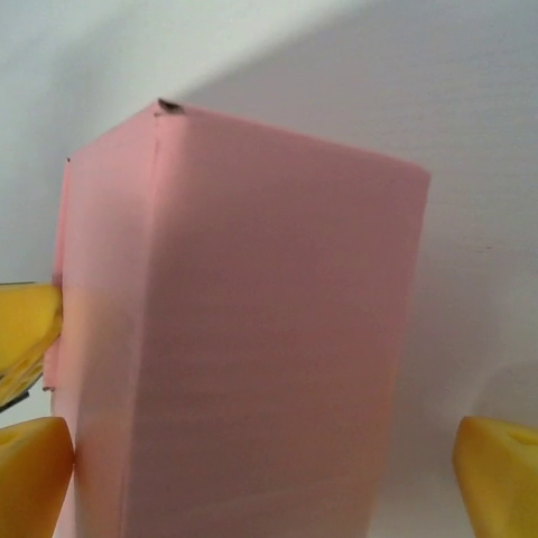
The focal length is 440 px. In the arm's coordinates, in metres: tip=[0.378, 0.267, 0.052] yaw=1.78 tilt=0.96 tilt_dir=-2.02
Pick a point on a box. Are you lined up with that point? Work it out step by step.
Box: at (262, 279)
Going straight down, the gripper lands at: (267, 435)
Error right in the image ≈ 0.025 m
Error up in the image ≈ 0.031 m
Image right, in the arm's axes = (cos(yaw), sin(yaw)) = (cos(1.78), sin(1.78)) = (-0.208, 0.978)
Image up, in the arm's axes = (-sin(yaw), cos(yaw)) = (-0.978, -0.208)
Move = error right · image right + error up · image up = 0.025 · (-0.208, 0.978) + 0.031 · (-0.978, -0.208) = (-0.036, 0.018) m
Target = tip + move = (0.378, 0.267) + (-0.036, 0.018) = (0.342, 0.285) m
Length of the move = √((-0.036)² + 0.018²) = 0.040 m
Lined up (within 0.02 m)? 0.040 ≥ 0.02, so no
